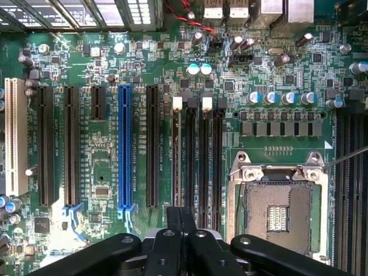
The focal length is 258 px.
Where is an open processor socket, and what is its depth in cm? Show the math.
Position in the image: (276, 214)
Edges: (229, 207), (328, 207)
Size in pixels = 328 - 229 = 99 px
Actual size: about 7.6 cm
Depth = focal length * actual size / size in pixels = 258 * 7.6 / 99 = 19.8 cm
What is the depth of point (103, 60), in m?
0.196
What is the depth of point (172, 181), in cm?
19.6
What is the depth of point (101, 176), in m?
0.199
